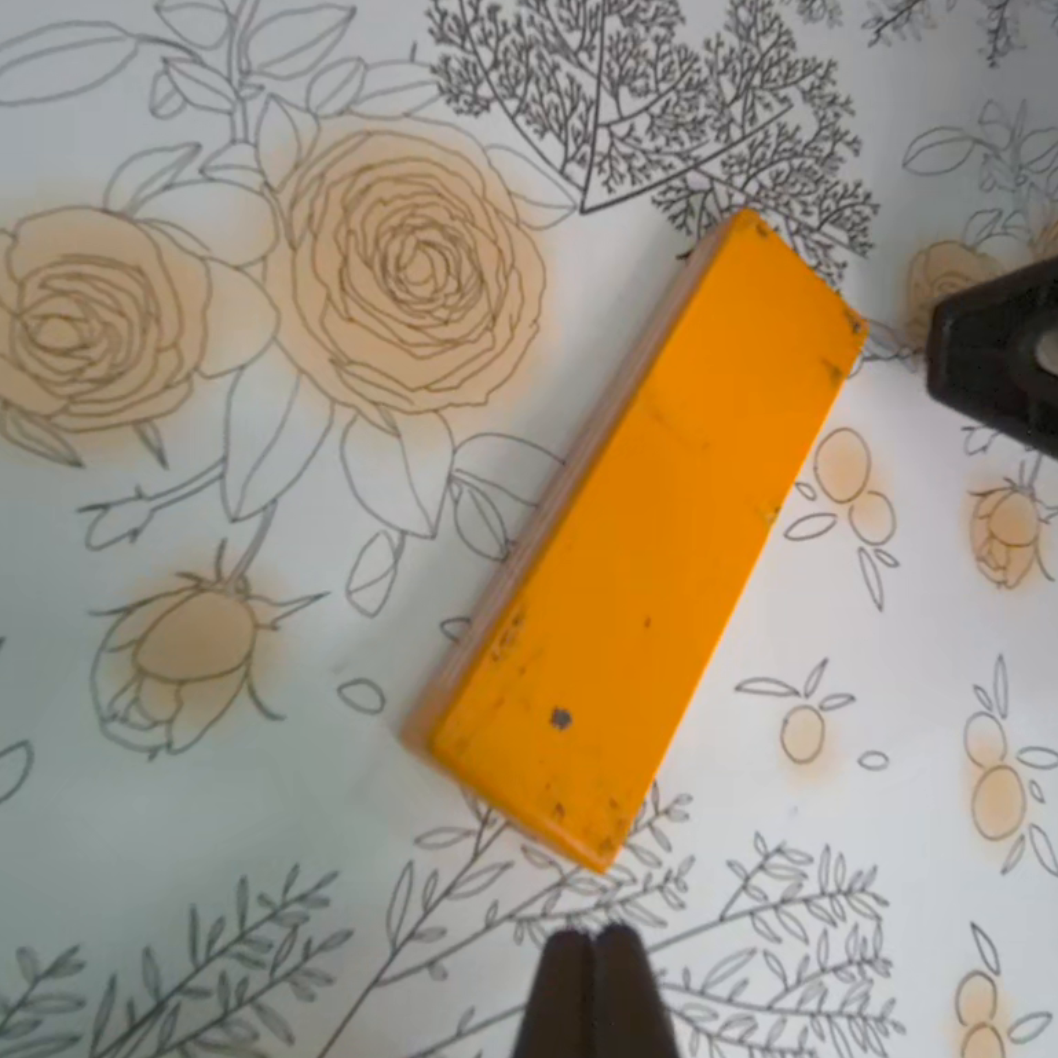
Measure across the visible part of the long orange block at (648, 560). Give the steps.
True size ≈ 8.6 cm
Endpoints: (500, 809), (819, 277)
Apparent size = √((819 - 500)² + (809 - 277)²) = 620 px
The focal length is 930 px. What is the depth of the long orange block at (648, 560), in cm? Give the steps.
Distance from the camera = focal length × true size / apparent size = 930 × 8.6 / 620 = 12.9 cm
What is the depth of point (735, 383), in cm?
13.4
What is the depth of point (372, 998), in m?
0.112
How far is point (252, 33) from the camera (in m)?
0.125
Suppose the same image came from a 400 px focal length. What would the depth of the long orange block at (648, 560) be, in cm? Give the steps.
Distance from the camera = focal length × true size / apparent size = 400 × 8.6 / 620 = 5.5 cm
